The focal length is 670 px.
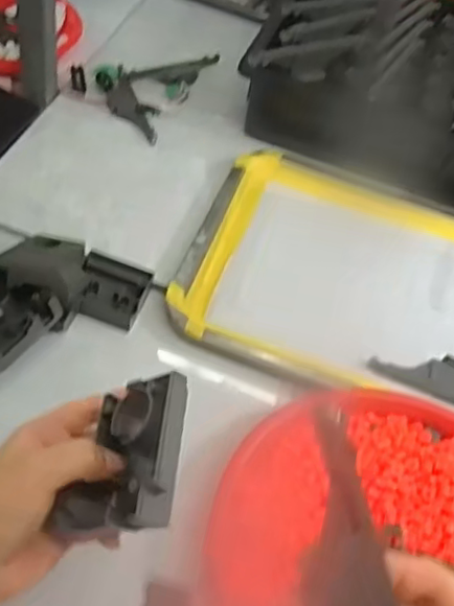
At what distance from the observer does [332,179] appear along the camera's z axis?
72.5cm

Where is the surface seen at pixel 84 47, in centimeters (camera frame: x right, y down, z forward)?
(-17.5, -31.4, 79.7)

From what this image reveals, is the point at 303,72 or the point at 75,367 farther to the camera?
the point at 303,72

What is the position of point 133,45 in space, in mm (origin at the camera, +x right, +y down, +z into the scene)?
(-119, -329, 832)

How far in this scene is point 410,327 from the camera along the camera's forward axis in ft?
2.031

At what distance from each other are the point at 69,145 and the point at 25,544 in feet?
1.519

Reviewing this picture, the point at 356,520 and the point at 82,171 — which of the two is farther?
the point at 82,171

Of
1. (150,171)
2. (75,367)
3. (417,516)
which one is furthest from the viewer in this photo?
(150,171)

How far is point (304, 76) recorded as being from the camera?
706 millimetres

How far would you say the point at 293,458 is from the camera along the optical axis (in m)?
0.493

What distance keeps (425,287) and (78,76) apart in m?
0.448

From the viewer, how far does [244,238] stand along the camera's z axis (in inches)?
25.66

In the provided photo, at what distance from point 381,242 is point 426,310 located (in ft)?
0.294

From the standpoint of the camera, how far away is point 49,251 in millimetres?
548

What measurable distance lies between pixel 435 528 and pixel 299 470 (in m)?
0.099

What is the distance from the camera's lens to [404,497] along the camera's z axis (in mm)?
492

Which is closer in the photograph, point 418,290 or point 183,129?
point 418,290

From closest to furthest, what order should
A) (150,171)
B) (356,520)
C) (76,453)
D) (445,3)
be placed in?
(356,520)
(76,453)
(150,171)
(445,3)

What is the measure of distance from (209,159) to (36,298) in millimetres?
292

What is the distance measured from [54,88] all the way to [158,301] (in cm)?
31.1

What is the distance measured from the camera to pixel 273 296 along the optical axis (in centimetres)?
61.0

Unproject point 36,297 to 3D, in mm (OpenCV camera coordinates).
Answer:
(-149, -4, 511)

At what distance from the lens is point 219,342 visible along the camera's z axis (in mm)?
556
